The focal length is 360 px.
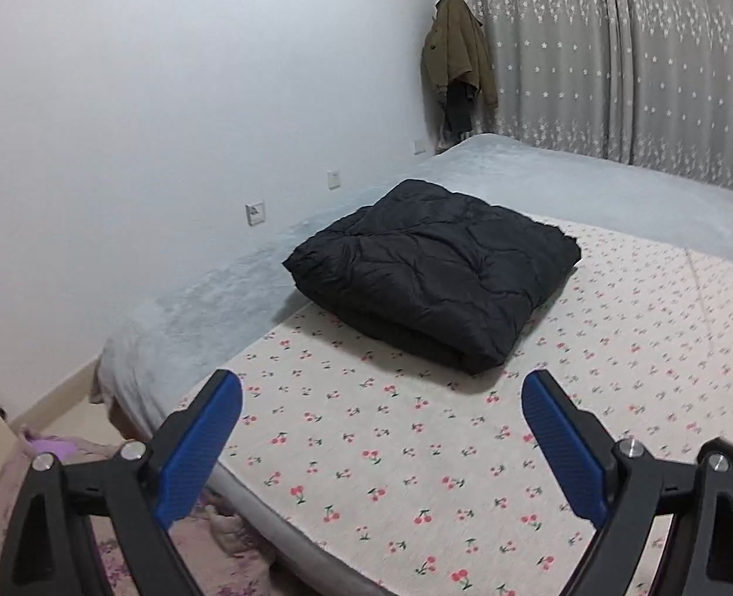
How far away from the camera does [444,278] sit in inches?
16.20

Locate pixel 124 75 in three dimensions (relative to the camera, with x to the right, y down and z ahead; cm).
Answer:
(-82.3, -72.5, 84.0)

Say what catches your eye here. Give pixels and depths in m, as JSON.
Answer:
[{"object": "cherry-print bed sheet", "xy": [394, 452], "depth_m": 0.317}, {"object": "folded black quilted puffer jacket", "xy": [435, 272], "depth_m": 0.418}]

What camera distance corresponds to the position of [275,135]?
1433mm

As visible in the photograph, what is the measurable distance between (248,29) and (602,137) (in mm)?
2395

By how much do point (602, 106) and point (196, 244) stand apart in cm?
268.5

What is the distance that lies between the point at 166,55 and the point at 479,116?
229.4cm

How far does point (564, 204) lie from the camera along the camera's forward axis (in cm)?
82.1

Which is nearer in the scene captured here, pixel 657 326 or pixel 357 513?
pixel 357 513

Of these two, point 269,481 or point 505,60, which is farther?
point 505,60

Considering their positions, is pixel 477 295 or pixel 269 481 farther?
pixel 477 295

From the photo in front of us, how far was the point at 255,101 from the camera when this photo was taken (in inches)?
51.14

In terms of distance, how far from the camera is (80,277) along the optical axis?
0.934 m

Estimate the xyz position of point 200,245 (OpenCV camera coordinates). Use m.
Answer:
(-0.647, -0.195, 1.296)

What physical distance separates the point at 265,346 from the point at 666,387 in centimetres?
51.1

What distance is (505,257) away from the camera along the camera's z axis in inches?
17.17

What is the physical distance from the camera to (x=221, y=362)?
0.438 meters

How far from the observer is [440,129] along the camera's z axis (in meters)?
2.569
